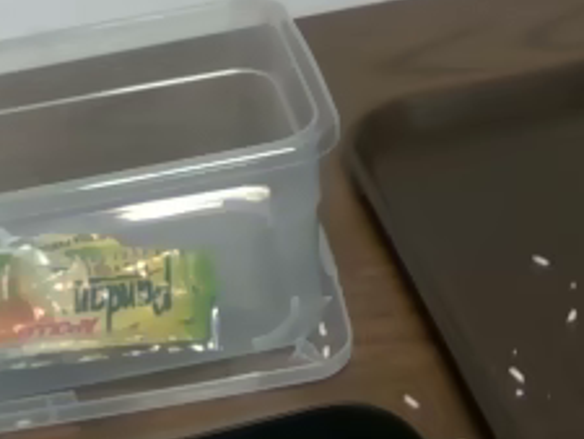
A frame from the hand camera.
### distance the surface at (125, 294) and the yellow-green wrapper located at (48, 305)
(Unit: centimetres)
Approximately 3.3 cm

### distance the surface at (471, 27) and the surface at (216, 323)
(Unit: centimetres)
Approximately 33.8 cm

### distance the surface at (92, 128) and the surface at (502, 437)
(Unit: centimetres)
Approximately 22.7 cm

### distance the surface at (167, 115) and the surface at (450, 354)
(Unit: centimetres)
Approximately 17.0 cm

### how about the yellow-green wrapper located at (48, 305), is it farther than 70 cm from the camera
No

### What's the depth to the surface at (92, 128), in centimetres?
Approximately 39.9 cm

